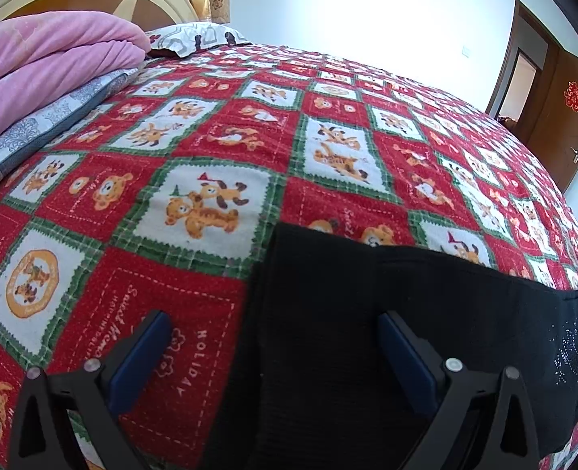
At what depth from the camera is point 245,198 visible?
15.0 centimetres

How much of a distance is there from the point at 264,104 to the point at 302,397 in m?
0.303

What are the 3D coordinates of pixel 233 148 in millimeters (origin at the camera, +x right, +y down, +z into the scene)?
(-44, -70, 189)

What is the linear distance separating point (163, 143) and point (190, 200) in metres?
0.090

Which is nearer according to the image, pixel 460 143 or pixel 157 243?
pixel 157 243

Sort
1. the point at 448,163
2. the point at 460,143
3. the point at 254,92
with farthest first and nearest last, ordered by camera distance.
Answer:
the point at 460,143 > the point at 254,92 > the point at 448,163

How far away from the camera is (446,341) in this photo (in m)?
0.096

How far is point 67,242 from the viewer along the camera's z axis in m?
0.107

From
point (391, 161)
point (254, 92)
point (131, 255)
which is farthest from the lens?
point (254, 92)

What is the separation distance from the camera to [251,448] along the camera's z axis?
0.205 ft

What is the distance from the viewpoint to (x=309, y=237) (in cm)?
11.5

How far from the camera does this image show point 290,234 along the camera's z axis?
0.114 m

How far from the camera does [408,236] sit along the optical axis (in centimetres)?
15.7

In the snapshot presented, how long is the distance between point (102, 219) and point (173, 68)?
0.469 meters

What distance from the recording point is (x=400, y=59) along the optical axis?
1468 mm

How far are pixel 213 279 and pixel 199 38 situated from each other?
82.0 centimetres

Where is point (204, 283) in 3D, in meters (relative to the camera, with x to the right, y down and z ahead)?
(-0.040, 0.023, 0.110)

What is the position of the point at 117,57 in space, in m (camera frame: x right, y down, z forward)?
(-0.280, -0.305, 0.258)

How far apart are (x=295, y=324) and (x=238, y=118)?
0.724ft

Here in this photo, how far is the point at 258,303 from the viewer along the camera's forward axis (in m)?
0.101

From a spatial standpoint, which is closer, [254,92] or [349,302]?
[349,302]

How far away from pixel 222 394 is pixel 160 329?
0.036 meters
